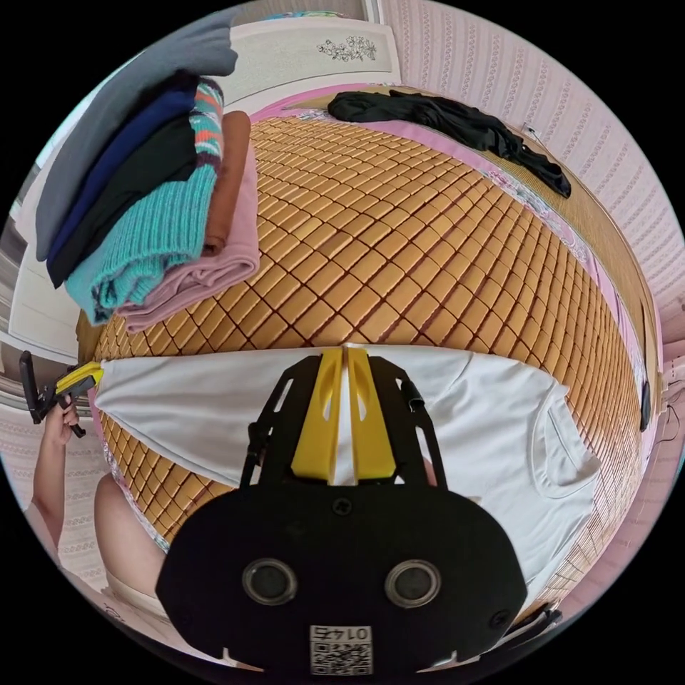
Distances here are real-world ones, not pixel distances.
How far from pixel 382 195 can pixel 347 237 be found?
0.103 m

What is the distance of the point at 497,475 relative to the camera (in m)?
0.150

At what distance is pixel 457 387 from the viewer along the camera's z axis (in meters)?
0.175

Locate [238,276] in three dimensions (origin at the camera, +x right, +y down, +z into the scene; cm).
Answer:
(-12.0, -8.7, 21.2)

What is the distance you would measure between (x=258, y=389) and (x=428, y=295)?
20.2 cm

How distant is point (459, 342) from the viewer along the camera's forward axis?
189 mm

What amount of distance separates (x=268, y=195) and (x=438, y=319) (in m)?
0.308

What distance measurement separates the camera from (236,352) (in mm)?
197

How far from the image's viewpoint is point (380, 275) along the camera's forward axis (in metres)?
0.208

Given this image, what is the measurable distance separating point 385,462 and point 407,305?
0.565ft

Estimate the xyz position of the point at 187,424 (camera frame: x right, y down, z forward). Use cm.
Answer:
(-17.7, 8.5, 18.5)

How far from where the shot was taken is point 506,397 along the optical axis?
0.555 feet

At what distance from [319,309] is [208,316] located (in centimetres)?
13.9

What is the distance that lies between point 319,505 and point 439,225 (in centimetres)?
30.7

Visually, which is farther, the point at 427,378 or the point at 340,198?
the point at 340,198

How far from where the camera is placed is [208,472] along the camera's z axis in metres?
0.173

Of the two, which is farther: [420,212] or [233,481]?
[420,212]

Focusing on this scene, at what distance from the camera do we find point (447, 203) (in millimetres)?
230

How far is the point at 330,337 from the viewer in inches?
7.78

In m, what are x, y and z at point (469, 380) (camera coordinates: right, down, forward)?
(0.130, 0.030, 0.175)
